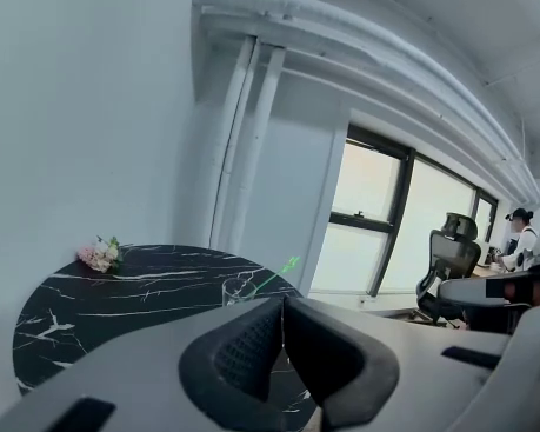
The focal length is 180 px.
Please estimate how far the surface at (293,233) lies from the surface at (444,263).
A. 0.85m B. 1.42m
B
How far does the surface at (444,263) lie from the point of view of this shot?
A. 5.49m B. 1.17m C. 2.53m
B
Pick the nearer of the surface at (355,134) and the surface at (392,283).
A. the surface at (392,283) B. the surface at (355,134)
B
